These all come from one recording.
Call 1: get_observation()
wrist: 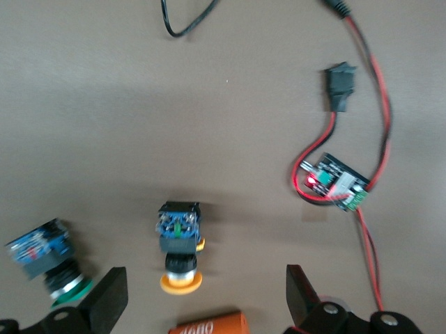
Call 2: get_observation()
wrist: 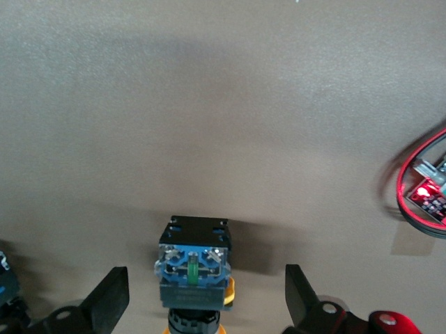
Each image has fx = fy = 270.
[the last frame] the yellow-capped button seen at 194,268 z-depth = 13.0 cm
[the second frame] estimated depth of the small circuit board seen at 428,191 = 13.9 cm
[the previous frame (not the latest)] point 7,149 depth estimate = 24.9 cm
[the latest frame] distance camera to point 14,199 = 15.1 cm
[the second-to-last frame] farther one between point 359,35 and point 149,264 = Point 149,264
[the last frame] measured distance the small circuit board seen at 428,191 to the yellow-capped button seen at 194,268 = 12.7 cm
